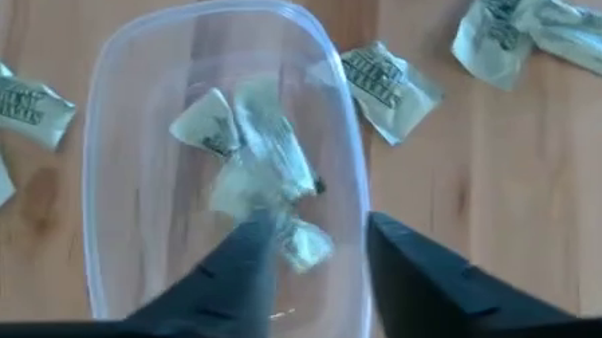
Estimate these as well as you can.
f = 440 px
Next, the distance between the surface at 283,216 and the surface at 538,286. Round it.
Approximately 0.11 m
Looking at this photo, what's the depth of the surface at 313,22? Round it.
Approximately 0.20 m
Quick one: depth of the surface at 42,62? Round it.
Approximately 0.21 m
